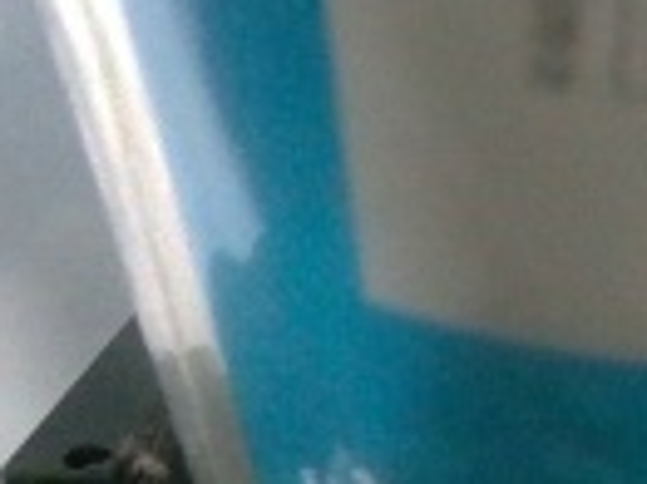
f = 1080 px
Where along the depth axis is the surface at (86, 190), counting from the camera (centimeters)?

Roughly 10.6 centimeters

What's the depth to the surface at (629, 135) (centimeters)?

Roughly 3.8 centimeters

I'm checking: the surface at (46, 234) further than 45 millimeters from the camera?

Yes

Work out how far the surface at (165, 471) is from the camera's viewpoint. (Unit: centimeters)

Roughly 7.5 centimeters

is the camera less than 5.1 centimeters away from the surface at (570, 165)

Yes

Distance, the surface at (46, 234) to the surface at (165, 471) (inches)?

Roughly 1.5 inches

